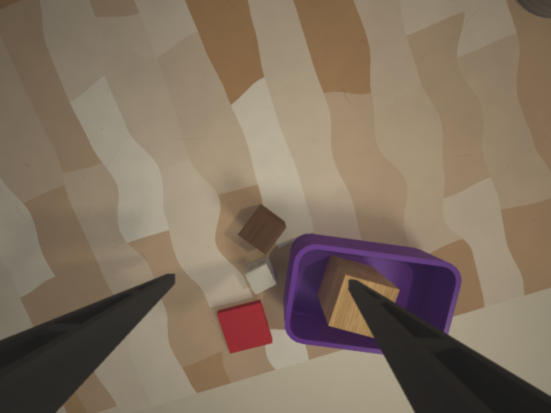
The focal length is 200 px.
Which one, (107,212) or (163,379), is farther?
(163,379)

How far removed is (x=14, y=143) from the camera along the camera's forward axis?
7.97 inches

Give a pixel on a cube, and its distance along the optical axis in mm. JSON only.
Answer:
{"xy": [263, 229], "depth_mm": 179}

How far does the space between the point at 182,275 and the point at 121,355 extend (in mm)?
122

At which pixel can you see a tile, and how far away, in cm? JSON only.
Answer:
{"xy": [244, 326], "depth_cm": 21.6}

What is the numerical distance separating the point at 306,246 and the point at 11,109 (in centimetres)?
31.9

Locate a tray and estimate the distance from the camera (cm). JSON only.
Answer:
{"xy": [412, 280], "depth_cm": 21.3}

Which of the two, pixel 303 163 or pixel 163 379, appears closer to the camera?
pixel 303 163

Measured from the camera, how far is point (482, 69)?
0.191 metres

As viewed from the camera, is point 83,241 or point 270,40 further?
point 83,241

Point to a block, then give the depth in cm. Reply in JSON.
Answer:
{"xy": [261, 274], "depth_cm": 19.2}

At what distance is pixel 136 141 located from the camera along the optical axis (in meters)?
0.201

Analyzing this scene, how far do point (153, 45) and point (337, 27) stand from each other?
0.579ft

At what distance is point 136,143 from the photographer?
0.661 ft

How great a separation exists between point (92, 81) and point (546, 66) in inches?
17.28

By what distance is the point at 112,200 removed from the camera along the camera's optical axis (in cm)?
20.8

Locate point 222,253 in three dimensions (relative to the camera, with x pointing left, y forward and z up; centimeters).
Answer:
(5.7, 21.4, -5.0)

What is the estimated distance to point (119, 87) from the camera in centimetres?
19.6

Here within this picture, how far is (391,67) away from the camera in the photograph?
7.56 inches

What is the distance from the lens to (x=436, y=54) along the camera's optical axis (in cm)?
19.0

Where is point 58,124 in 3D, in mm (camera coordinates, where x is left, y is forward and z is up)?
(218, 200, 83)
